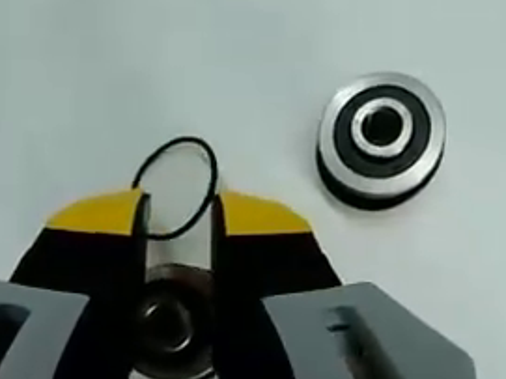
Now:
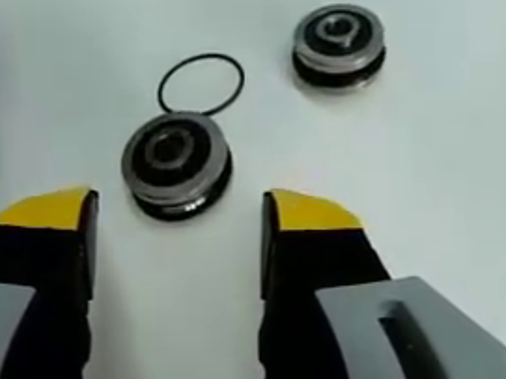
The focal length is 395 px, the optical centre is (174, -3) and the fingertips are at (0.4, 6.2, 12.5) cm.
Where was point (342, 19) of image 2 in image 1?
[384, 108]
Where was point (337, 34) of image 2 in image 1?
[375, 137]
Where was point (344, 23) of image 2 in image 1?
[386, 115]
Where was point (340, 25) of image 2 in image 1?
[382, 118]
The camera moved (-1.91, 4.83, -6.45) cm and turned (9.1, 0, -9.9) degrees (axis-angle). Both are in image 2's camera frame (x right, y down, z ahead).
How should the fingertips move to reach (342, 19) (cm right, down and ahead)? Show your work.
In image 1: (384, 108)
Lens distortion: significant, but it mostly cancels in the depth
Corrected for the turn = (384, 108) rotated by (-9.1, 0, 9.9) degrees = (369, 217)
Shift in y = 217 - 19 = 198 px
Pixels from centre = 217 - (-3) = 220 px
Depth = (focal length × move down - pixels from centre × move ahead) / shift = (395 × 4.83 - 220 × (-6.45)) / 198 = (1907.85 - (-1419)) / 198 = 3326.85 / 198 = 16.8 cm
Right of the camera ≈ 7.6 cm
Down from the camera ≈ 1.0 cm
Offset = (right, down, depth) - fingertips = (7.6, 1.0, 16.8) - (0.4, 6.2, 12.5) = (7.2, -5.2, 4.3) cm
Would the fingertips close on that exact spot? no
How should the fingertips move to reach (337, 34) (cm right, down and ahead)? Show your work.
In image 1: (375, 137)
Lens distortion: significant, but it mostly cancels in the depth
Corrected for the turn = (375, 137) rotated by (-9.1, 0, 9.9) degrees = (356, 249)
Shift in y = 249 - 34 = 215 px
Pixels from centre = 249 - (-3) = 252 px
Depth = (focal length × move down - pixels from centre × move ahead) / shift = (395 × 4.83 - 252 × (-6.45)) / 215 = (1907.85 - (-1625.4)) / 215 = 3533.25 / 215 = 16.4 cm
Right of the camera ≈ 7.2 cm
Down from the camera ≈ 1.6 cm
Offset = (right, down, depth) - fingertips = (7.2, 1.6, 16.4) - (0.4, 6.2, 12.5) = (6.8, -4.6, 3.9) cm
Would the fingertips close on that exact spot? no
